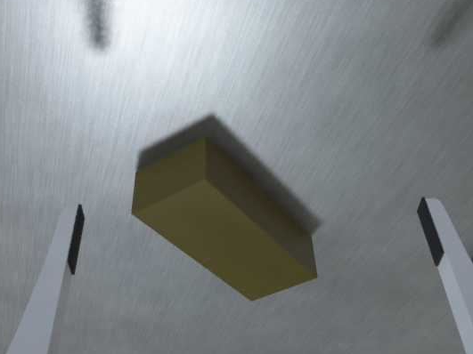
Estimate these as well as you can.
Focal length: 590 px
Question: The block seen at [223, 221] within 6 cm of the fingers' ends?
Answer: Yes.

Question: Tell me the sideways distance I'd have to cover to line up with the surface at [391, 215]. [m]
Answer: Right: 0.057 m.

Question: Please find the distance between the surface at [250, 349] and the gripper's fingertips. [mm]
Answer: 176 mm.

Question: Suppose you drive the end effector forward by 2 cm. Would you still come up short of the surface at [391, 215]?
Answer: Yes.

